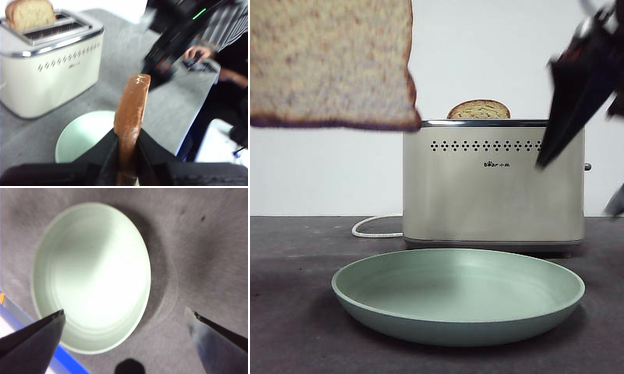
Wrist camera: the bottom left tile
Given the gripper's current pointing direction, how far ahead of the fingertips is the mint plate at [93, 273] in mm?
=> 121mm
Is the mint plate at [93, 273] leftward or rightward of the gripper?
=> left
